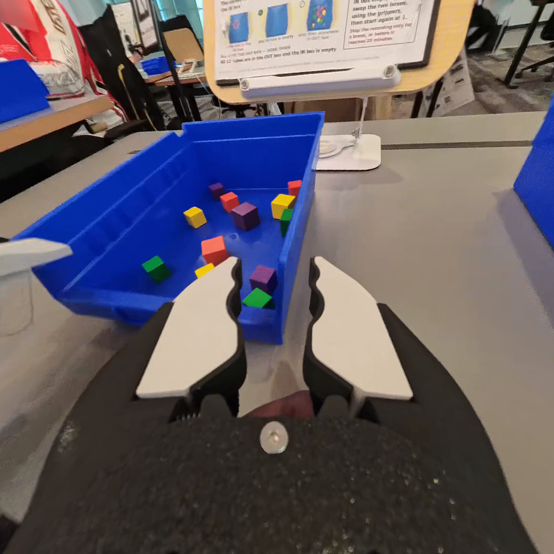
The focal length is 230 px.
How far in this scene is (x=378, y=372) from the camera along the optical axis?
67 millimetres

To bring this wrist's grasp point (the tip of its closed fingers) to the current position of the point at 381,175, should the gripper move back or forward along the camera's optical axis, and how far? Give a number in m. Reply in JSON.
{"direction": "forward", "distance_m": 0.236}

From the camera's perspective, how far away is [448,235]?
26.9 centimetres

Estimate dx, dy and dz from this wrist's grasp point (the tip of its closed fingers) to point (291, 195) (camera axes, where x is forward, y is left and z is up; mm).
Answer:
(197, -22, 109)

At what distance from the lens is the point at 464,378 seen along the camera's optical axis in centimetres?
16.8

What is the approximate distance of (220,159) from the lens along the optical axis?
0.371 m

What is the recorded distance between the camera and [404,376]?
66 millimetres

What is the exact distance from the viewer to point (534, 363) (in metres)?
0.169

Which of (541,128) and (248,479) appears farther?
(541,128)

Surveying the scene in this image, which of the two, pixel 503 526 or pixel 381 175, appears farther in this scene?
pixel 381 175

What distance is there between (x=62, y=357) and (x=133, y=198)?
178 millimetres

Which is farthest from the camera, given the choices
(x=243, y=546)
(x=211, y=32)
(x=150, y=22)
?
(x=150, y=22)

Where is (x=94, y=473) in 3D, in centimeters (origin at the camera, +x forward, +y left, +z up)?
(4.7, 3.7, -4.0)

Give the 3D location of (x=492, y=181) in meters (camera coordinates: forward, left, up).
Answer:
(0.330, -0.306, 0.135)

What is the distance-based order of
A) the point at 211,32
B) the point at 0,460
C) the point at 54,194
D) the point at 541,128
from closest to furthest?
1. the point at 0,460
2. the point at 541,128
3. the point at 211,32
4. the point at 54,194

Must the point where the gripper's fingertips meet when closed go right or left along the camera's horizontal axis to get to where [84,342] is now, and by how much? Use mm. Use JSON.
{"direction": "left", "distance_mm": 189}

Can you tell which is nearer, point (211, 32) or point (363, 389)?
point (363, 389)

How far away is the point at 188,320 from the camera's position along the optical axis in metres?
0.084

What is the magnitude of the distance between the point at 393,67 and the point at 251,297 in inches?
12.70

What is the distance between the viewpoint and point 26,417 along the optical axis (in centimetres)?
18.7

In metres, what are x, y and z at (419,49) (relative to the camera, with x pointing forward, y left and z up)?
(0.277, -0.171, 0.272)

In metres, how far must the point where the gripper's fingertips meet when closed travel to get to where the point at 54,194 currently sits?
0.606

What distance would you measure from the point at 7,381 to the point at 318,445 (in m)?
0.306

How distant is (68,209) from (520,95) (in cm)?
431.4

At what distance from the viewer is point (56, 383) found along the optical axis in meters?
0.204

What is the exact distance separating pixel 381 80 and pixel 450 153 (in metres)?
0.208

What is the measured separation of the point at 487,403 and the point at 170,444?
20.2 cm
